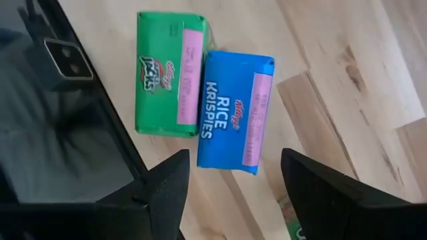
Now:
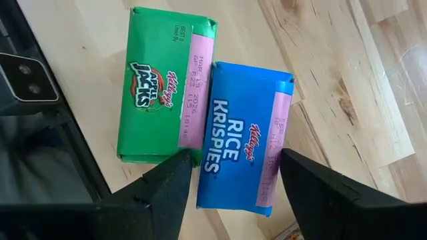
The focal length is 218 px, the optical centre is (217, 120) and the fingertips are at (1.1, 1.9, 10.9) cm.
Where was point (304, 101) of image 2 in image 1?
[311, 69]
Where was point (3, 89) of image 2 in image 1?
[52, 68]
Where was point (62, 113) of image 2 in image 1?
[96, 89]
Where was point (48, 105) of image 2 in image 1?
[85, 83]
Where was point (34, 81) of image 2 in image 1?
[74, 62]
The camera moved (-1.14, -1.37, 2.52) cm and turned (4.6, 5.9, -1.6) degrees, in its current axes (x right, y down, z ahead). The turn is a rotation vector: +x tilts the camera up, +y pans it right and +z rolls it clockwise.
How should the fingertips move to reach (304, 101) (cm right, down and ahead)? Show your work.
Match in image 1: (311, 69)
Lens distortion: small
Without the rotation = (311, 69) rotated by (-4.6, -5.9, 1.6) degrees = (285, 91)
Disparity in x = 285 - 304 = -19 px
Pixels from centre = 285 - 217 = 68 px
Depth = (focal length * move right - pixels from centre * move ahead) / disparity = (218 * (-1.14) - 68 * 2.52) / (-19) = (-248.52 - 171.36) / (-19) = -419.88 / (-19) = 22.1 cm
Right of the camera = (x - centre x) * depth / focal length = (304 - 217) * 22.1 / 218 = 8.8 cm
Down from the camera = (y - centre y) * depth / focal length = (101 - 120) * 22.1 / 218 = -1.9 cm
From the fingertips = (right, down, depth) - fingertips = (8.8, -1.9, 22.1) - (1.1, 1.9, 10.9) = (7.7, -3.8, 11.2) cm
Would closing now pinch that exact spot? no
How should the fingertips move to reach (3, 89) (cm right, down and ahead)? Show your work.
Match in image 1: (52, 68)
Lens distortion: small, but the parallax is too slight for a reliable depth
Estimated depth ~ 16.4 cm
Right of the camera ~ -16.3 cm
Down from the camera ~ -2.4 cm
From the fingertips = (right, down, depth) - fingertips = (-16.3, -2.4, 16.4) - (1.1, 1.9, 10.9) = (-17.4, -4.3, 5.5) cm
Would closing now pinch that exact spot? no
